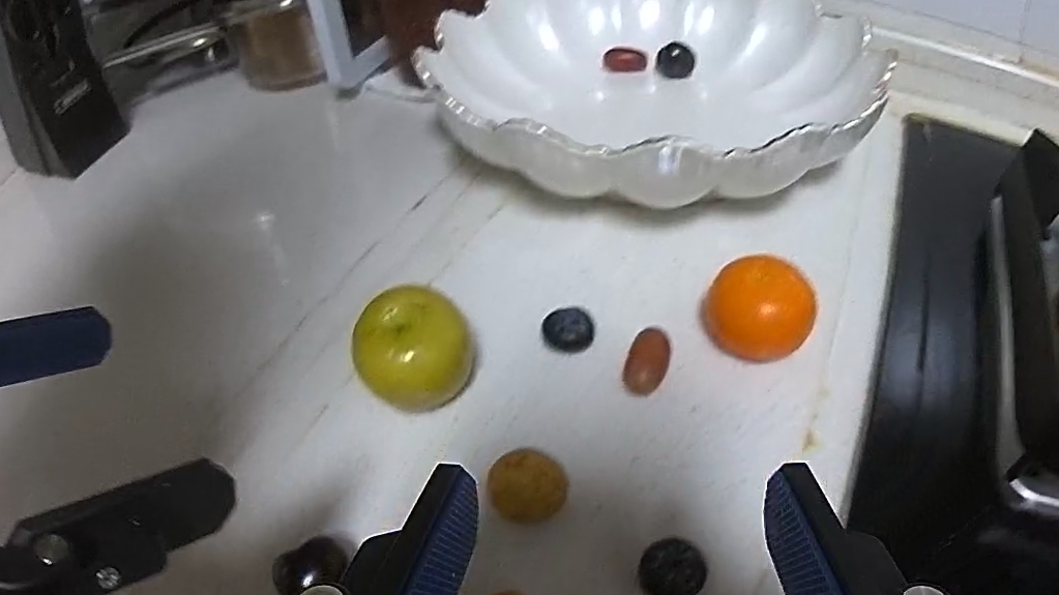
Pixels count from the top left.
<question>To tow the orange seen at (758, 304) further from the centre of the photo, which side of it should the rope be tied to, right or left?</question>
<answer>right</answer>
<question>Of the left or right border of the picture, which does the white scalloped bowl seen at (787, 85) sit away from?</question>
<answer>left</answer>
